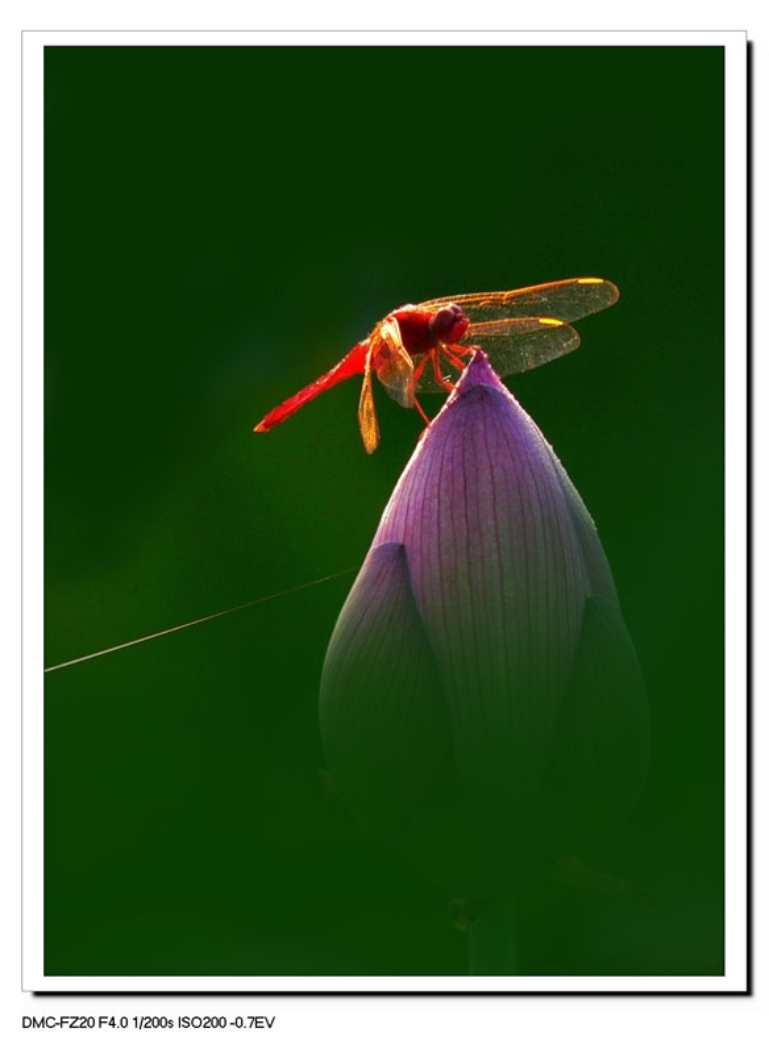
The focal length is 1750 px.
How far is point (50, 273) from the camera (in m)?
0.386
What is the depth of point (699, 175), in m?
0.385
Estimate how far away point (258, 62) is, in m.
0.385
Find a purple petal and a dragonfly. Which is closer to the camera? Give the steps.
Purple petal: at (497, 581), depth ≈ 27.4 cm
Dragonfly: at (452, 344), depth ≈ 37.1 cm
Compare the depths: 27.4 < 37.1
Closer to the camera: purple petal
